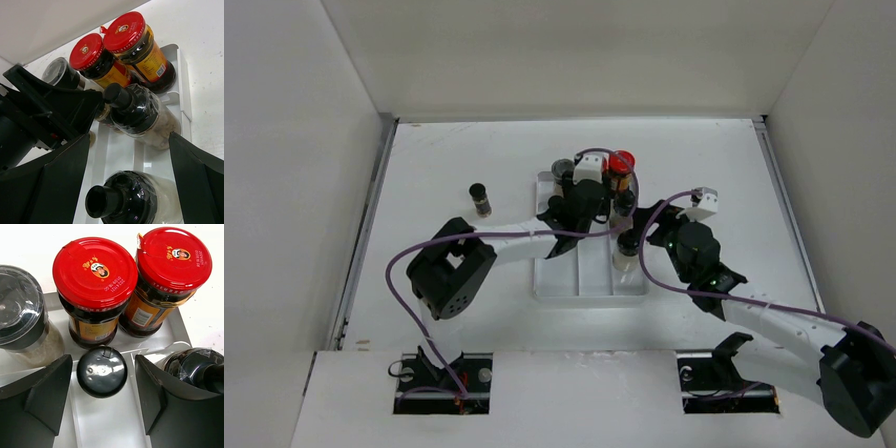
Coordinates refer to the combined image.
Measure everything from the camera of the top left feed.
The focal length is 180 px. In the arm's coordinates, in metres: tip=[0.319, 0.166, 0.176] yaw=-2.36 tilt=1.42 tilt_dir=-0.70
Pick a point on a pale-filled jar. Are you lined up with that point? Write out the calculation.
Pale-filled jar: pixel (124, 200)
Where the gripper would land if lowered straight down: (187, 172)
Error right in the image ≈ -0.026 m
Error up in the image ≈ -0.043 m
Image right, in the arm's axes = (cos(yaw), sin(yaw)) = (cos(-2.36), sin(-2.36)) = (-0.710, -0.704)
Image up, in the arm's axes = (-sin(yaw), cos(yaw)) = (0.704, -0.710)
Move = error right · image right + error up · image up = -0.026 · (-0.710, -0.704) + (-0.043) · (0.704, -0.710) = (-0.012, 0.049) m
New position = tip + move = (0.319, 0.166) + (-0.012, 0.049) = (0.307, 0.215) m
Length of the move = √((-0.012)² + 0.049²) = 0.050 m
Lined up (within 0.02 m)? 0.050 ≥ 0.02, so no
